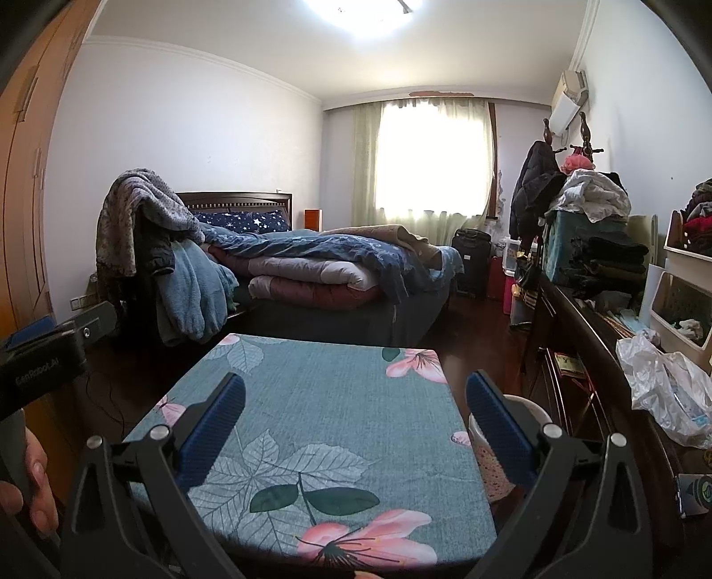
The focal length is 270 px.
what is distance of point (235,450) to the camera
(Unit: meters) 0.340 m
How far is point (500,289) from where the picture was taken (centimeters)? 273.9 cm
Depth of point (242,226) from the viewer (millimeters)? 2267 mm
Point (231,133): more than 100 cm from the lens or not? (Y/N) Y
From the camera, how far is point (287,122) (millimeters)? 2912 mm
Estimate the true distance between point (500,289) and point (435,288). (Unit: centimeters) 163.5 cm
